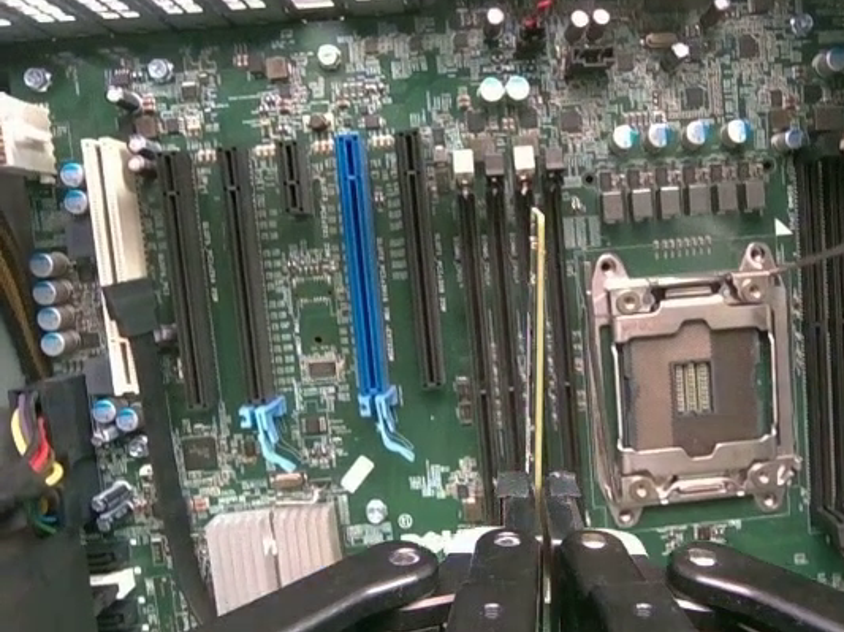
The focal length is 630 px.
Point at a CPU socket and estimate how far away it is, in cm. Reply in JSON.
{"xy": [691, 361], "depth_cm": 23.3}
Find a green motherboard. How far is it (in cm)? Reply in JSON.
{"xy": [250, 100], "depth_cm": 22.0}
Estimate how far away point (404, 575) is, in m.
0.093
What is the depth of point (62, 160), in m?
0.217
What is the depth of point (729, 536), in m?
0.241
